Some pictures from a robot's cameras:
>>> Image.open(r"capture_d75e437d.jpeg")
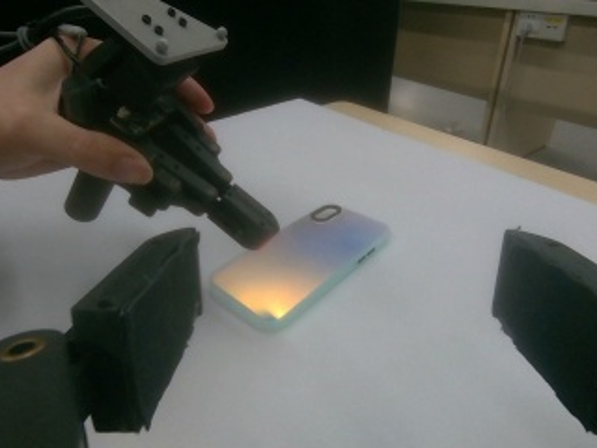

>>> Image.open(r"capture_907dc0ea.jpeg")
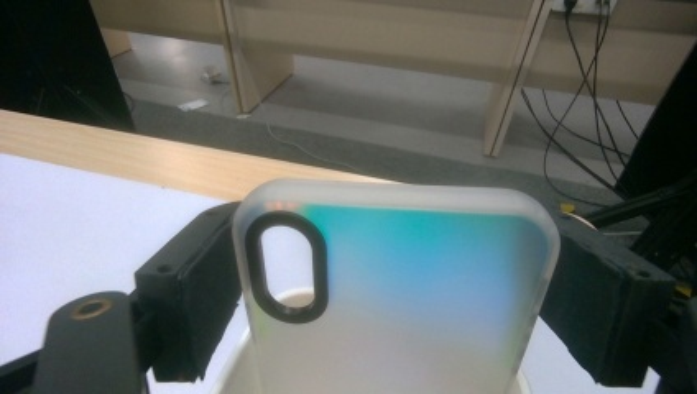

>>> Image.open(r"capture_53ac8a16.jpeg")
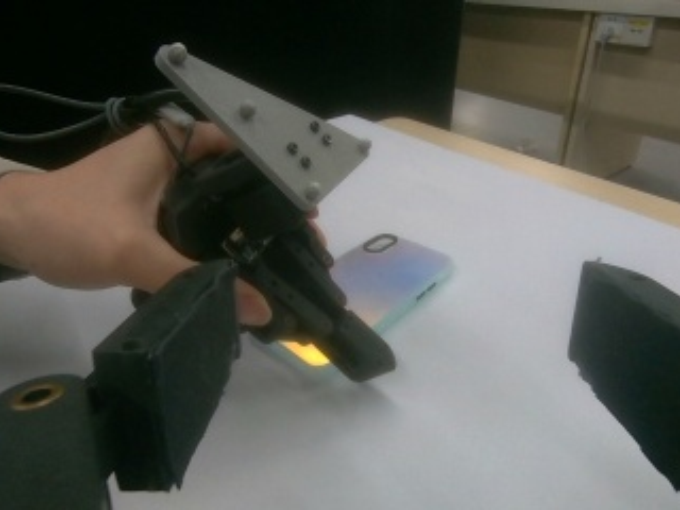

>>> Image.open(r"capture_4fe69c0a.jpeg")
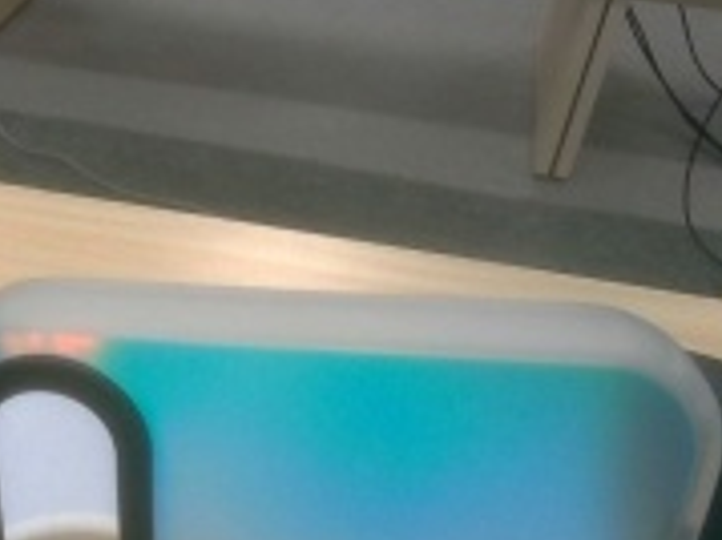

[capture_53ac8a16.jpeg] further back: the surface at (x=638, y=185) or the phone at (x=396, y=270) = The surface at (x=638, y=185)
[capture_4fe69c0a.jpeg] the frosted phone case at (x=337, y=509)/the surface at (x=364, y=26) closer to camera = The frosted phone case at (x=337, y=509)
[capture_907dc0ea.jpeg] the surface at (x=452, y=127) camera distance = 178.4 centimetres
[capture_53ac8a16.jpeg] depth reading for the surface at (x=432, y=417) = 24.0 centimetres
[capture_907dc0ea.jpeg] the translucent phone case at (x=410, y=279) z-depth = 7.1 centimetres
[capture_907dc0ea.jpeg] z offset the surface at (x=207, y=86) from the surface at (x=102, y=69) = 79.4 centimetres
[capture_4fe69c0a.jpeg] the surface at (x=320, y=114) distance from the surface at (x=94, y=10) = 63.6 centimetres
